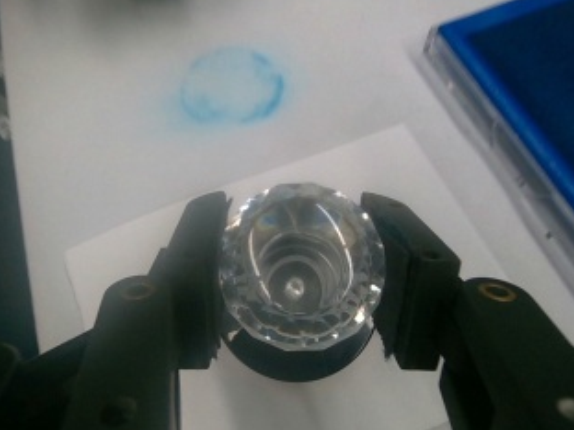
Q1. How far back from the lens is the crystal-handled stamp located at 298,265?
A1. Its depth is about 8.8 cm.

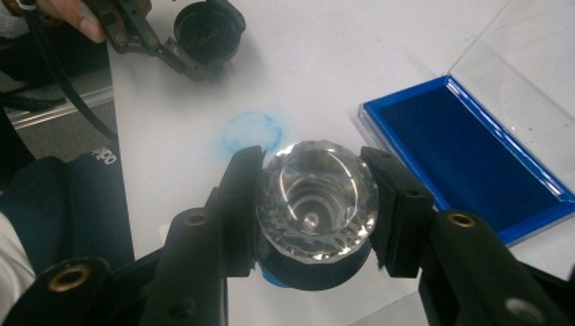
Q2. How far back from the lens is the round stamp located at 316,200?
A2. Its depth is about 8.7 cm.

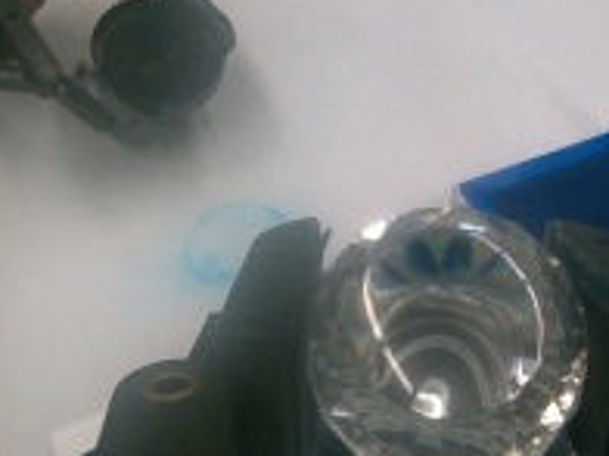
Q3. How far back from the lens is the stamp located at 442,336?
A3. Its depth is about 8.5 cm.

